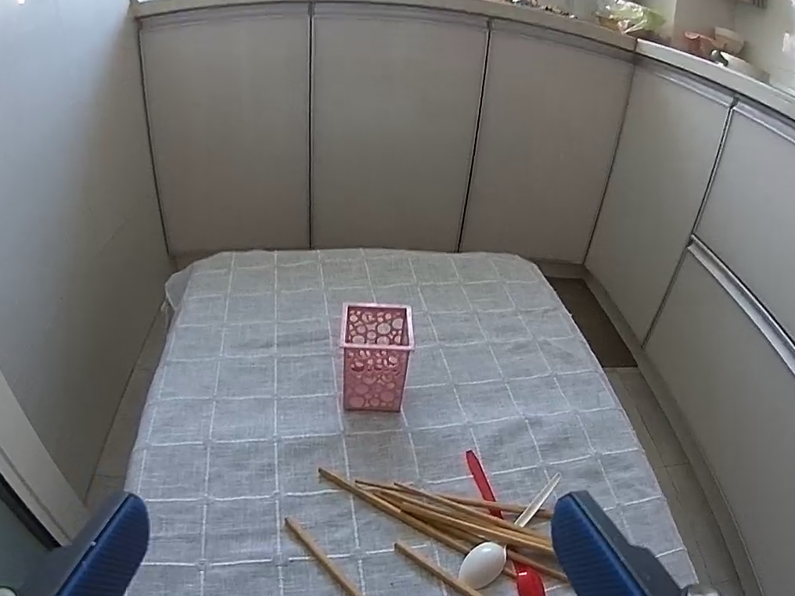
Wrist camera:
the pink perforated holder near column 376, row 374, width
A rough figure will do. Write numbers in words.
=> seven centimetres
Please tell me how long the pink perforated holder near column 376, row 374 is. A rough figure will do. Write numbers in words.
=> twelve centimetres
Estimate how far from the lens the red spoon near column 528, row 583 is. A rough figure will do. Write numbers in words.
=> thirty-nine centimetres
